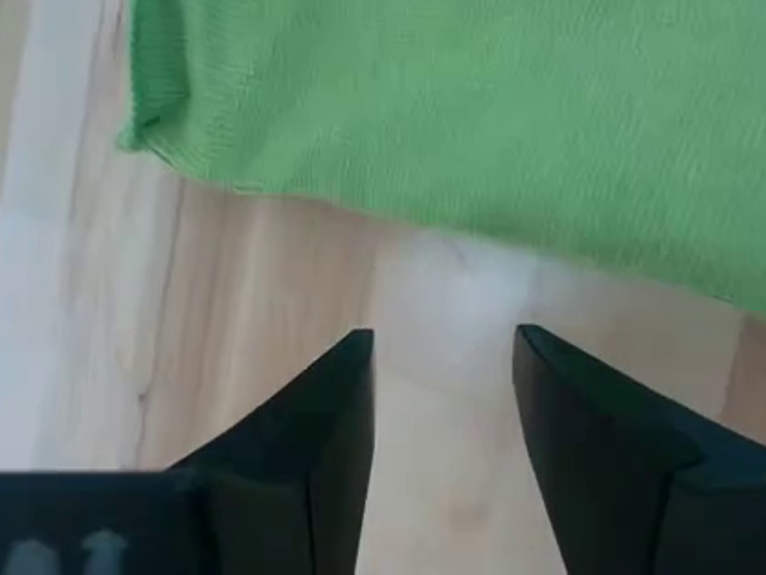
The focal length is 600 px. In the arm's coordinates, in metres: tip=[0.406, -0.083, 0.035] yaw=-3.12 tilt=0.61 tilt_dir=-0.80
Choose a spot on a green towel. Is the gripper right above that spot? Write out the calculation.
Green towel: at (643, 90)
Where the gripper would land: (502, 340)
Error right in the image: about 0.035 m
Error up in the image: about 0.054 m
Image right, in the arm's axes = (cos(yaw), sin(yaw)) = (cos(-3.12), sin(-3.12)) = (-1.000, -0.022)
Image up, in the arm's axes = (-sin(yaw), cos(yaw)) = (0.022, -1.000)
Move = error right * image right + error up * image up = 0.035 * (-1.000, -0.022) + 0.054 * (0.022, -1.000) = (-0.034, -0.055) m
Target = tip + move = (0.406, -0.083) + (-0.034, -0.055) = (0.372, -0.138) m
Distance to move = sqrt((-0.034)^2 + (-0.055)^2) = 0.065 m
Lined up (within 0.02 m)? 0.065 >= 0.02, so no
